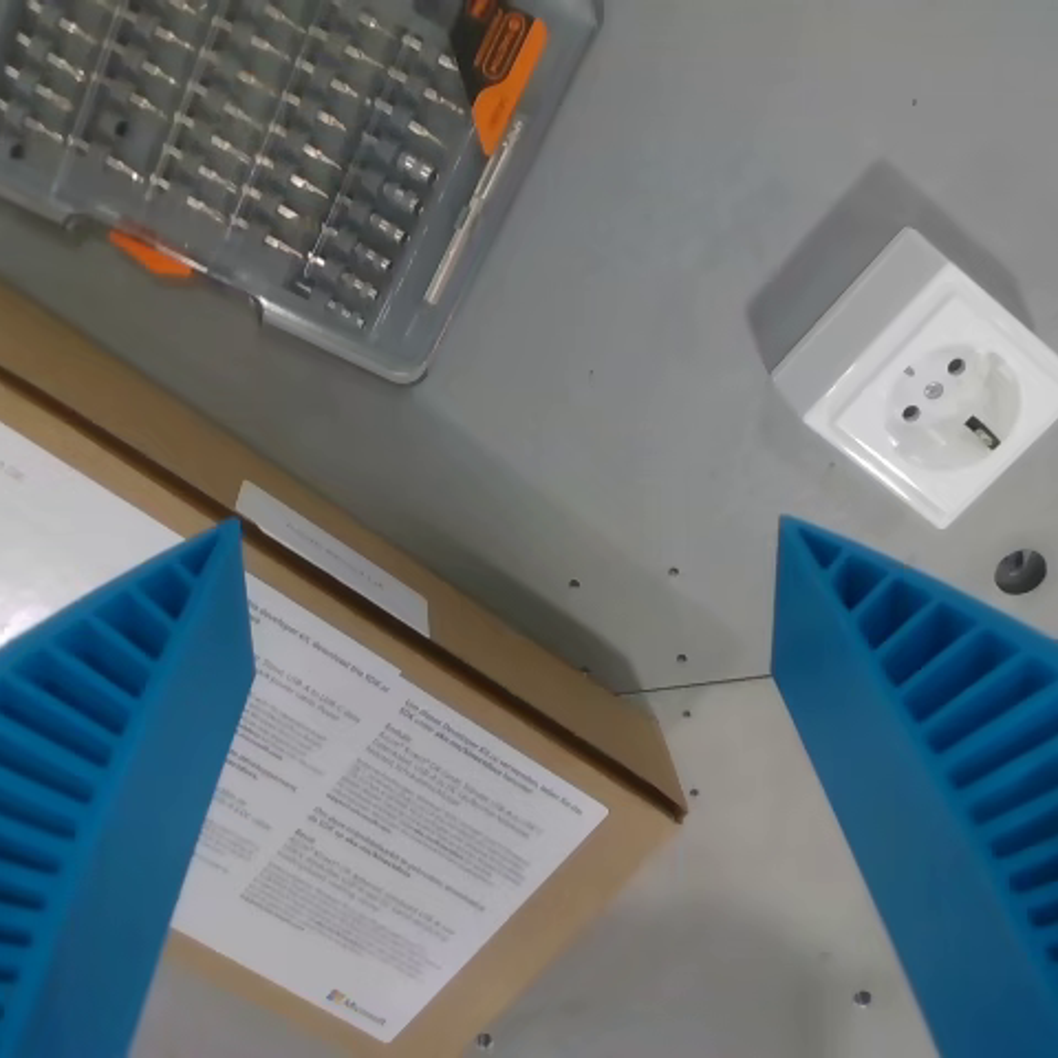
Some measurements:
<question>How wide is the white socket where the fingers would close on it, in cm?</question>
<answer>7.4 cm</answer>
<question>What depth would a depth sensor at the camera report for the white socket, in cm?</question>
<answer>40.5 cm</answer>
